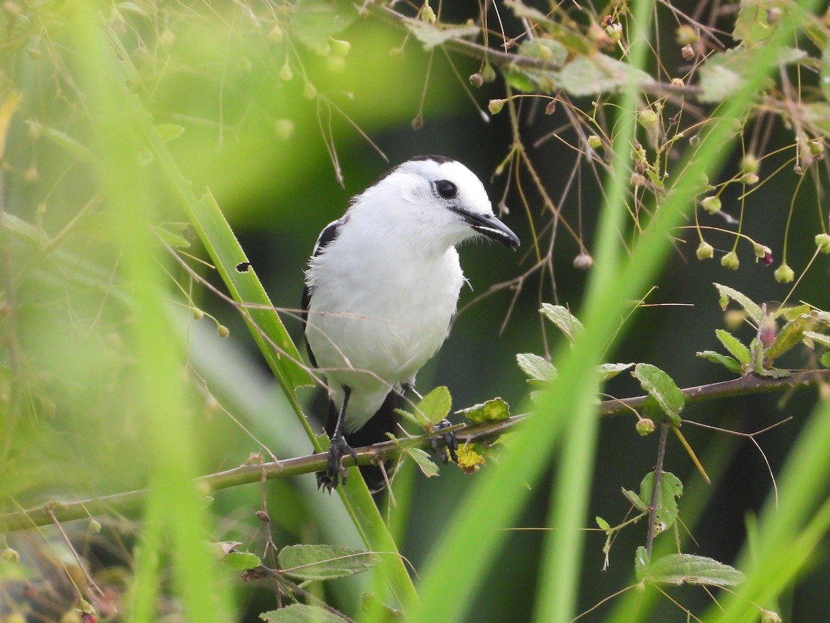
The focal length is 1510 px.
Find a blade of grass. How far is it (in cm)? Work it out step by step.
Position in the image: (261, 324)
Endpoints: (112, 37), (411, 598)
Apparent size = √((411 − 112)² + (598 − 37)²) = 636 px
Physical size ≈ 12.2 cm
Depth = focal length × physical size / apparent size = 1510 × 12.2 / 636 = 29.0 cm
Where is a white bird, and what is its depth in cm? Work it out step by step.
Position in the image: (389, 292)
Endpoints: (319, 484), (441, 158)
Apparent size = √((441 − 319)² + (484 − 158)²) = 348 px
Physical size ≈ 8.7 cm
Depth = focal length × physical size / apparent size = 1510 × 8.7 / 348 = 37.7 cm
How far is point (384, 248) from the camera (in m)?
0.373
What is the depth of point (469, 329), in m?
0.470
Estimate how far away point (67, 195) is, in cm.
24.7
